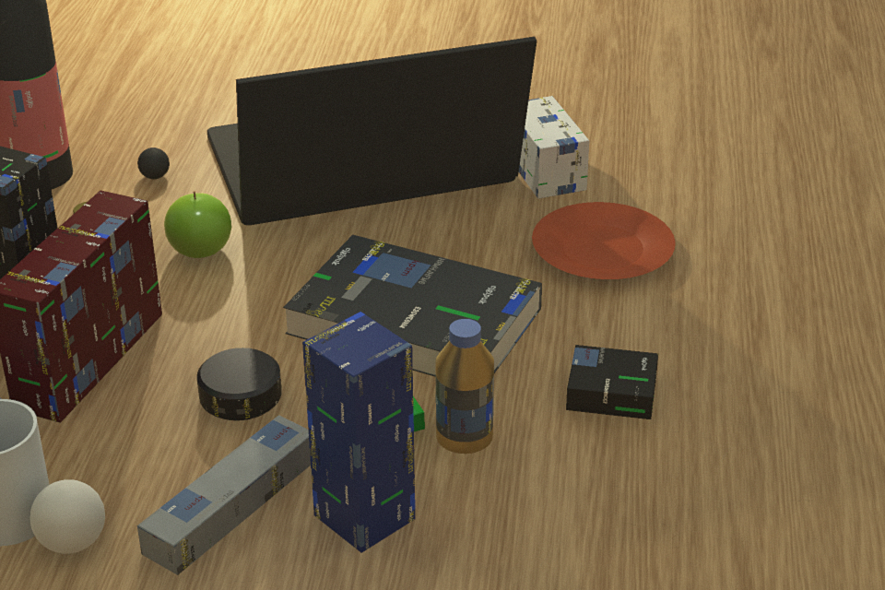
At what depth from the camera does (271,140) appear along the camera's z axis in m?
1.83

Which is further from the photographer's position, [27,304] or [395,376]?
[27,304]

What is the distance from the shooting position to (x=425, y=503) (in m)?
1.51

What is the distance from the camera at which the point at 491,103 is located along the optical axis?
189.2 cm

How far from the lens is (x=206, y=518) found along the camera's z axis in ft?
4.74

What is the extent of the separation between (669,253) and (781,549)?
476mm

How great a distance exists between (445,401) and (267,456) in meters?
0.18

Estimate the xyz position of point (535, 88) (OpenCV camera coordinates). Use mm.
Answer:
(128, -286, 2210)

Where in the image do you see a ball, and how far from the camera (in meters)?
(67, 516), 1.421 meters

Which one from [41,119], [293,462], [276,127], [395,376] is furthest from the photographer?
[41,119]

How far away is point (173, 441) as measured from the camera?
1.59 m

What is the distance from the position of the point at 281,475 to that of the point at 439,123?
54.7 centimetres

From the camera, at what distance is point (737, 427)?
160.6cm

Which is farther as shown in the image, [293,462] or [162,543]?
[293,462]

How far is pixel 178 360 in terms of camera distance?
5.579 ft

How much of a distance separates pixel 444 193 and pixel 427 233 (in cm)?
9.6

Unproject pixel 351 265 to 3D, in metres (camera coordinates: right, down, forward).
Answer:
(-0.102, -0.034, 1.786)

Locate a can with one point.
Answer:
(239, 383)

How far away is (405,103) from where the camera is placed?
6.071 ft
